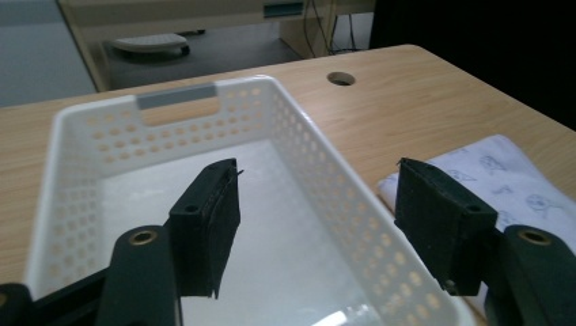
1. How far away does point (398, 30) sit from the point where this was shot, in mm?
Estimated at 1055 millimetres.
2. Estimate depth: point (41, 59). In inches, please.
Close to 43 inches.
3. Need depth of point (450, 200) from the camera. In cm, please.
It's about 7 centimetres away.
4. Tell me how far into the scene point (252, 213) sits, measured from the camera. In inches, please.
Around 11 inches.
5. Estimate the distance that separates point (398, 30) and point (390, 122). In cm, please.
It comes to 80 centimetres.
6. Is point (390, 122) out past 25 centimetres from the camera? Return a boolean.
True
